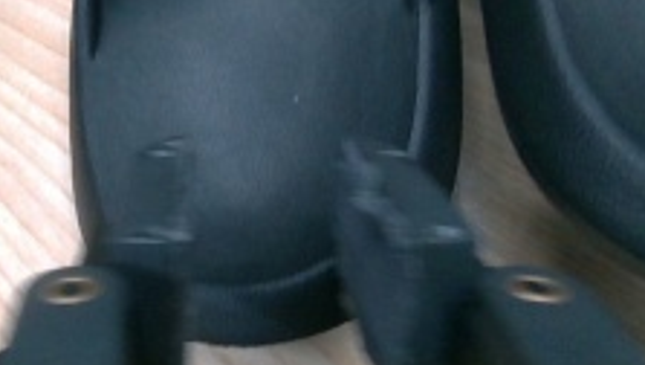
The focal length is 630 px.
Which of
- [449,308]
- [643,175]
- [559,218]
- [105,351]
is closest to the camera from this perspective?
[105,351]

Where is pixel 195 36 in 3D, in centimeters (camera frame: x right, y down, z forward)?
(-3.0, -3.5, 14.6)

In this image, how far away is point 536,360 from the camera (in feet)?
0.212

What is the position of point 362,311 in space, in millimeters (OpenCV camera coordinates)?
(5, 17, 89)

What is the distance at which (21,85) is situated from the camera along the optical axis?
18.2 cm

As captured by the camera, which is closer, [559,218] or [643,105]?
[643,105]

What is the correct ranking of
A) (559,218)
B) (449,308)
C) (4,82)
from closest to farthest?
(449,308) → (559,218) → (4,82)

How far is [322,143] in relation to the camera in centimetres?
12.5

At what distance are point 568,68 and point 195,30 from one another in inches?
3.15

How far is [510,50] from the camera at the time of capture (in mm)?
122

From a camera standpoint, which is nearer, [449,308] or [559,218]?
[449,308]

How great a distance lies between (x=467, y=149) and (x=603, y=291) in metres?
0.042

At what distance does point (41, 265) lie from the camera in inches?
5.98

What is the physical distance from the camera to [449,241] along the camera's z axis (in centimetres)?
7.6

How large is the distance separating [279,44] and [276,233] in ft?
0.178

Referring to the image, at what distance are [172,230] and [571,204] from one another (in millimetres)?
67

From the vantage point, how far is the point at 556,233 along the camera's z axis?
0.482ft

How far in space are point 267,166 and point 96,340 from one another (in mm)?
63

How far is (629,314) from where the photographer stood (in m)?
0.137

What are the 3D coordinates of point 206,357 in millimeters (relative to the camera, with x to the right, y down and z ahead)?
(-26, 39, 138)

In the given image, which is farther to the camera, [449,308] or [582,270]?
[582,270]

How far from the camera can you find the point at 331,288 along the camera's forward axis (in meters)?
0.102

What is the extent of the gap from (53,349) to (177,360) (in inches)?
0.77
